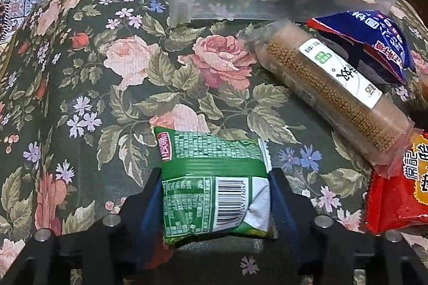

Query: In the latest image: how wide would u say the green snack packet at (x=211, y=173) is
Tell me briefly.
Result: 48 mm or so.
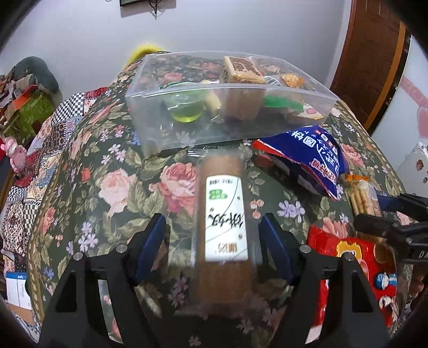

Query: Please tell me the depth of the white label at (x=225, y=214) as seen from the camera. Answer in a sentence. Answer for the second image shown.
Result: It's roughly 101 mm from the lens.
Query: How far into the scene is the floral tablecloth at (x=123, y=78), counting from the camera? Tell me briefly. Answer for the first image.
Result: Maybe 158 mm.
